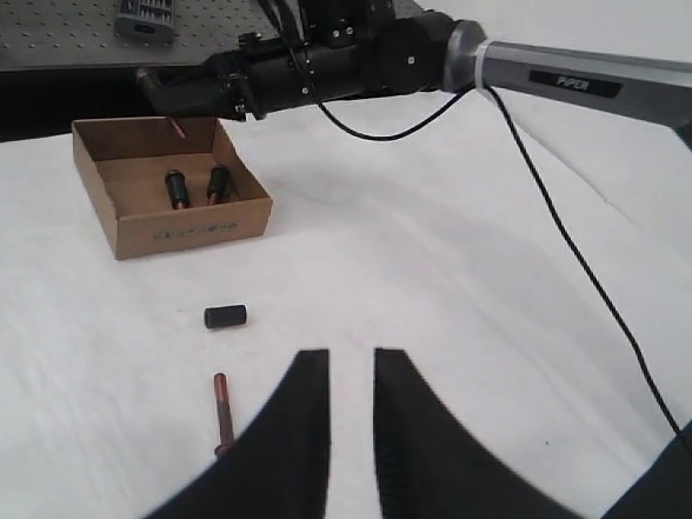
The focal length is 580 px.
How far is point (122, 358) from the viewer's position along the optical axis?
0.467 metres

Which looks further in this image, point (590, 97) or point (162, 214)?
point (162, 214)

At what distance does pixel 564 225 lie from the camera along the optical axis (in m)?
0.799

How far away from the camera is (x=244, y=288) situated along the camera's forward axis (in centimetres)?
55.5

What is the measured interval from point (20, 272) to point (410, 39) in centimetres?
37.6

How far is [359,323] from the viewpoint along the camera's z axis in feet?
1.868

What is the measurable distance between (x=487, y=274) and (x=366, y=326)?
0.188 metres

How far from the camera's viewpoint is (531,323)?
2.104 feet

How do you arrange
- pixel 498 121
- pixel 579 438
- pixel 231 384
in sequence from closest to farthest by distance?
1. pixel 231 384
2. pixel 579 438
3. pixel 498 121

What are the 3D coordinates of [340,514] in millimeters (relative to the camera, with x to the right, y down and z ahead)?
(-4, 186, 435)

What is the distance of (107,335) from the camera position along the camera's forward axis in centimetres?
47.6

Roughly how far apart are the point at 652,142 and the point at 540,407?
437mm

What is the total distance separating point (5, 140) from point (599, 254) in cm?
73.0

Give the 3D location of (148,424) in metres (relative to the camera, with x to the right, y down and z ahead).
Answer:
(-0.146, 0.121, 0.437)

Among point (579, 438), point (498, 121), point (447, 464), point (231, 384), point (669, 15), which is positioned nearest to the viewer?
point (447, 464)

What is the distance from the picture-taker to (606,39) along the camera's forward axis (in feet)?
2.589

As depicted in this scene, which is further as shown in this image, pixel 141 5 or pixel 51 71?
pixel 141 5

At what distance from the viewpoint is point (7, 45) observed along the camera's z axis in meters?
0.617

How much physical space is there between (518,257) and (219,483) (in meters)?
0.688

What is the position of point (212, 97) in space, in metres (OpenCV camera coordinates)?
(-0.115, -0.140, 0.495)

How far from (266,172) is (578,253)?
1.213ft

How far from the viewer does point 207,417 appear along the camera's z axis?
455mm

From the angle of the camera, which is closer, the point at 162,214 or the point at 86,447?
the point at 86,447
